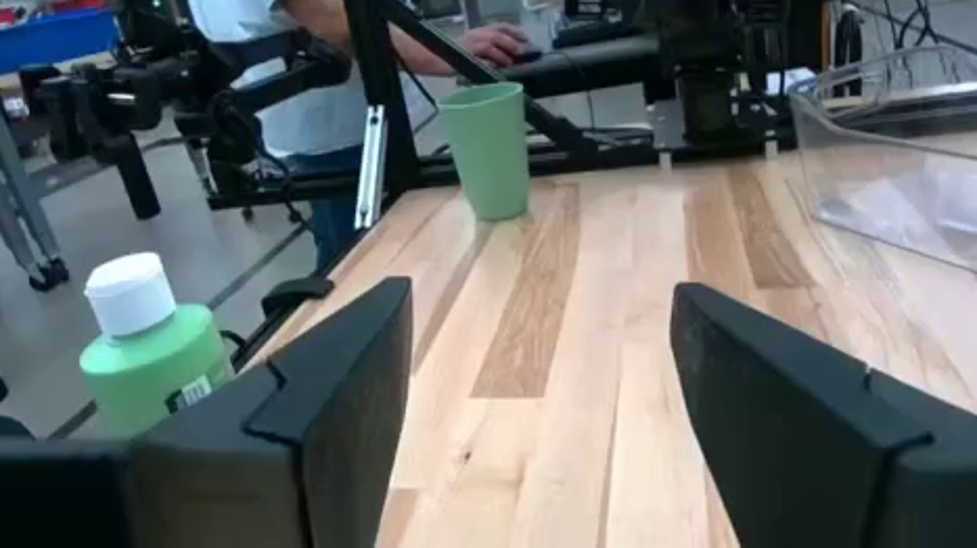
With columns numbered from the left edge, is the column shift that would bring the white bottle cap at (130, 293) to the centre negative or positive? positive
Ignoring the half of the frame that the bigger green bottle at (153, 362) is in, which half remains to look at, right or left? right
